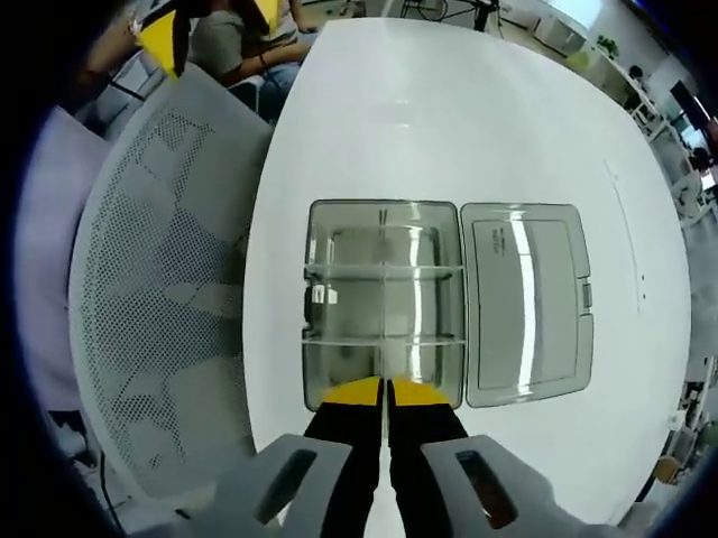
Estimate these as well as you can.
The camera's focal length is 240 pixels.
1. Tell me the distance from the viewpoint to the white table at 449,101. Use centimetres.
Around 25.9 centimetres.
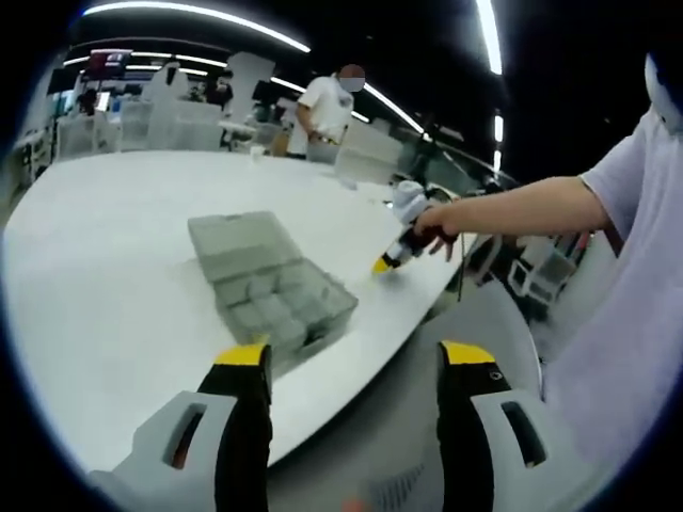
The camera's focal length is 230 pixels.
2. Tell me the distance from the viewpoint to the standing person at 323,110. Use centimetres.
Around 139.0 centimetres.
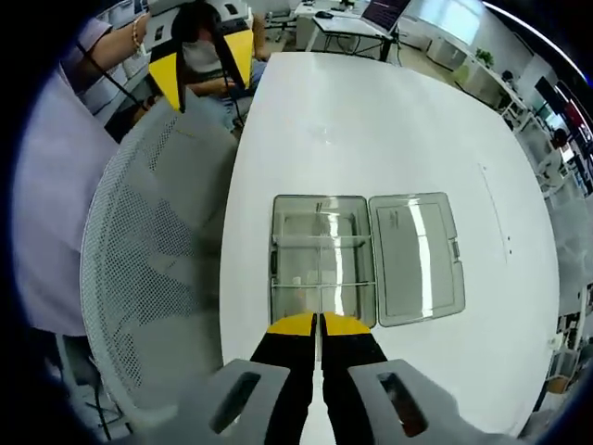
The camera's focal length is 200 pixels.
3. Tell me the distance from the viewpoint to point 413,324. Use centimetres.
Around 23.4 centimetres.
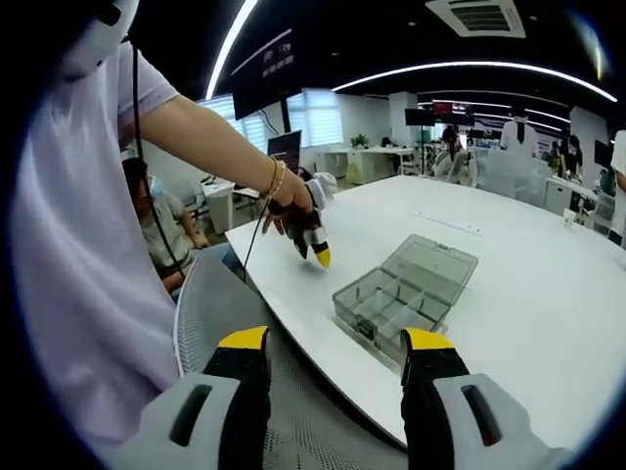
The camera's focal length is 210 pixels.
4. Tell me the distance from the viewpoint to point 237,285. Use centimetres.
Around 35.2 centimetres.
